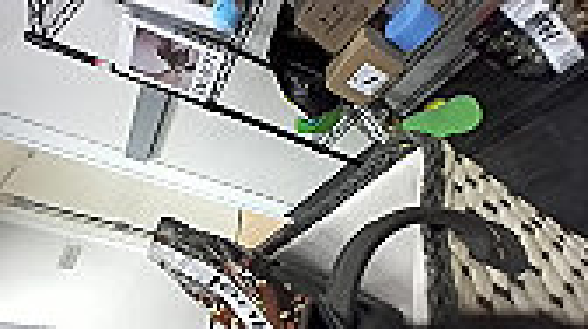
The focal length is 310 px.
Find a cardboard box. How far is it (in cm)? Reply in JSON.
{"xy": [365, 68], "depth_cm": 79.8}
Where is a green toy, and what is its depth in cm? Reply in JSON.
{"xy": [449, 117], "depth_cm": 96.6}
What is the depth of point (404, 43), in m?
0.763
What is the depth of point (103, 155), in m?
1.752
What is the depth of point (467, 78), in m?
1.217
